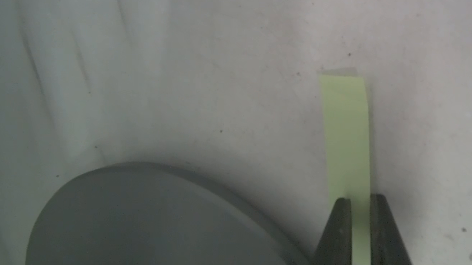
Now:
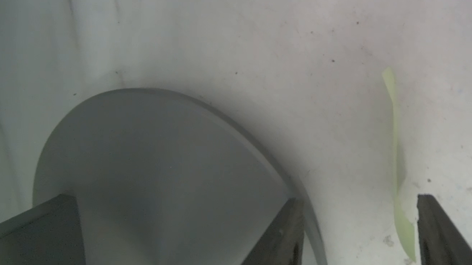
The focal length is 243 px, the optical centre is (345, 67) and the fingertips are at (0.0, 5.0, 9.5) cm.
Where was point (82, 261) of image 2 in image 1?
out of view
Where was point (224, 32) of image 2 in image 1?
[201, 87]
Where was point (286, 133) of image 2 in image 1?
[285, 193]
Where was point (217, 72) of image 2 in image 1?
[200, 133]
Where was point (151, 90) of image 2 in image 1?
[130, 165]
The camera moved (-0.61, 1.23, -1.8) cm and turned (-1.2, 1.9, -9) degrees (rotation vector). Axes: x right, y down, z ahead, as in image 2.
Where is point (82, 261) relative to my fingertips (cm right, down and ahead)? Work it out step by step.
Same point in image 1: out of view, so can't triangulate
Depth by eye ≈ 14.7 cm
Right of the camera ≈ -16.1 cm
Down from the camera ≈ 11.0 cm
Offset = (right, down, depth) − fingertips = (-16.1, 11.0, 14.7) − (0.0, 5.0, 9.5) = (-16.1, 6.0, 5.2) cm
Between the fingers? no
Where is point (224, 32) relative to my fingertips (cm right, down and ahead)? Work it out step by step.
Same point in image 1: (201, 87)
Lens distortion: small
Corrected for the turn = (201, 87) rotated by (1.2, -1.9, 9) degrees = (189, 58)
Disparity in x = 189 − 224 = -35 px
Pixels from centre = 189 − 345 = -156 px
Depth = (focal length × move right − pixels from centre × move ahead) ÷ disparity = (243 × (-0.61) − (-156) × (-1.8)) ÷ (-35) = (-148.23 − 280.8) ÷ (-35) = -429.03 ÷ (-35) = 12.3 cm
Right of the camera = (x − centre x) × depth ÷ focal length = (224 − 345) × 12.3 ÷ 243 = -6.1 cm
Down from the camera = (y − centre y) × depth ÷ focal length = (32 − 67) × 12.3 ÷ 243 = -1.8 cm
Offset = (right, down, depth) − fingertips = (-6.1, -1.8, 12.3) − (0.0, 5.0, 9.5) = (-6.1, -6.8, 2.8) cm
Between the fingers? no
